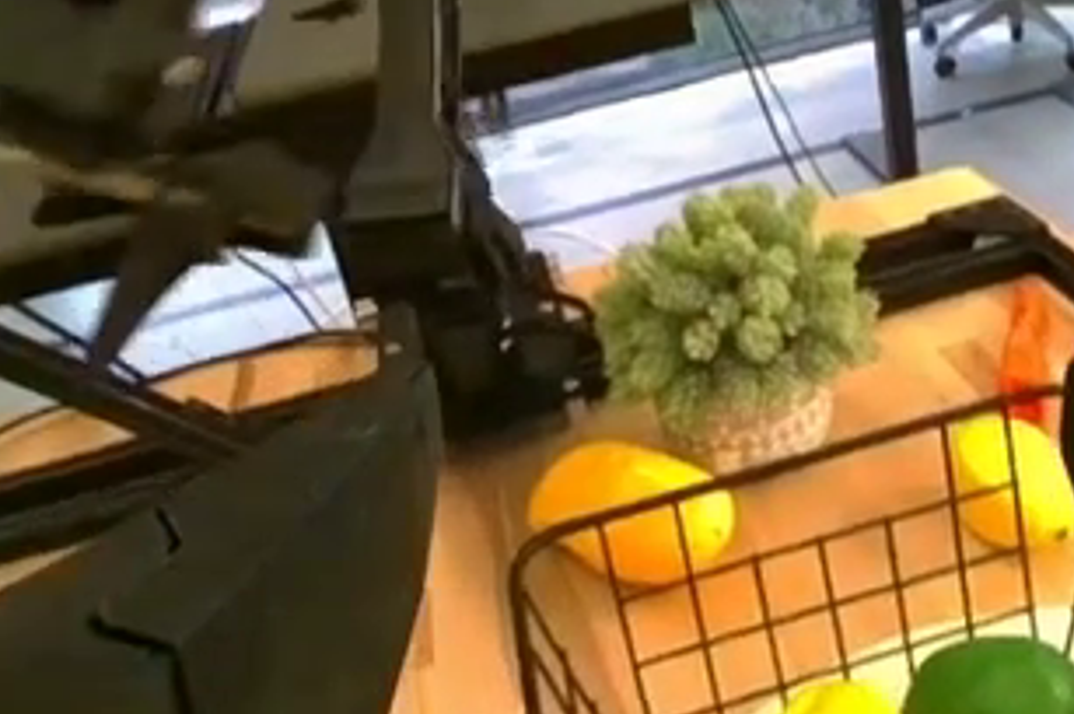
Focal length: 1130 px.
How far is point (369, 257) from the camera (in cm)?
64.5
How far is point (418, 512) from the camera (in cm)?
9.8
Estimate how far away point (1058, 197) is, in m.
2.799
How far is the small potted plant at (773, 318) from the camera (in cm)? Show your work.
Physical size ≈ 13.4 cm
Edges: (606, 360), (867, 295)
Size in the image = sqrt((867 - 606)^2 + (360 - 295)^2) = 269 px
Distance from the camera = focal length * physical size / size in the image = 1130 * 13.4 / 269 = 56.3 cm
